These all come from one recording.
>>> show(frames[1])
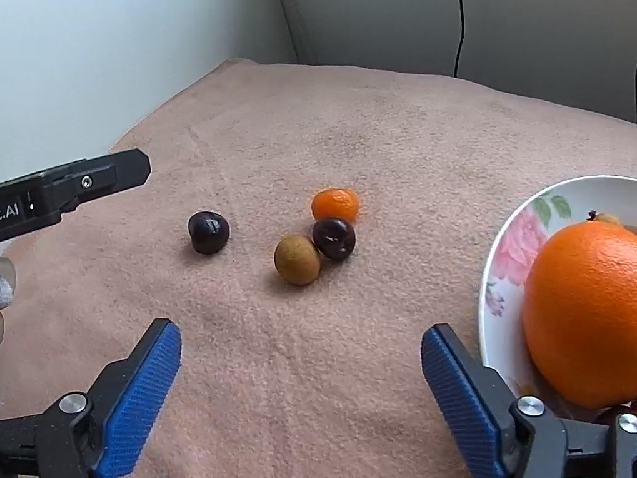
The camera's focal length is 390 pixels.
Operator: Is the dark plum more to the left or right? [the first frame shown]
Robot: Left
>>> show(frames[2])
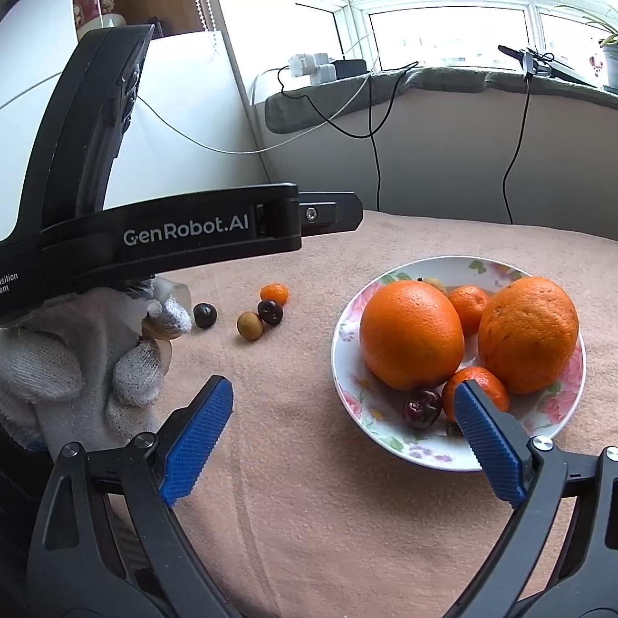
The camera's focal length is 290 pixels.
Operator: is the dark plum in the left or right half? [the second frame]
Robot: Right
